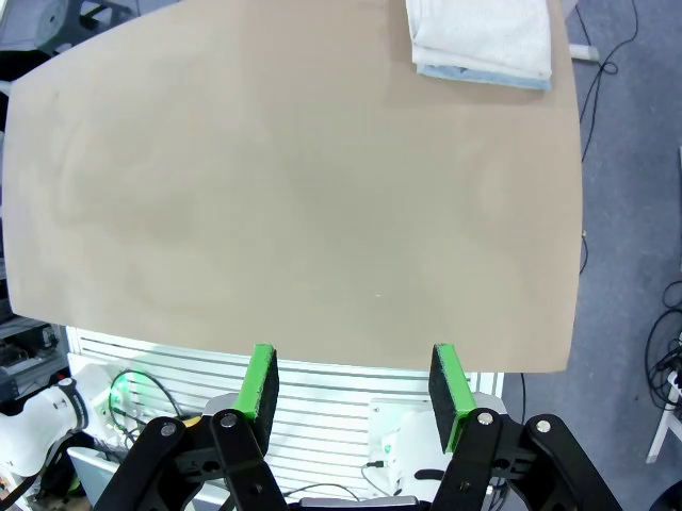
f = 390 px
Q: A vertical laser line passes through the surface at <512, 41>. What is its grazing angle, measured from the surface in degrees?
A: 84 deg
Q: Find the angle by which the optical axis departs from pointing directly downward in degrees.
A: 14 deg
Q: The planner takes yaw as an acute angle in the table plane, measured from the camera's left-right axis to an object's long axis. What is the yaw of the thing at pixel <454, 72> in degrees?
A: 5 deg
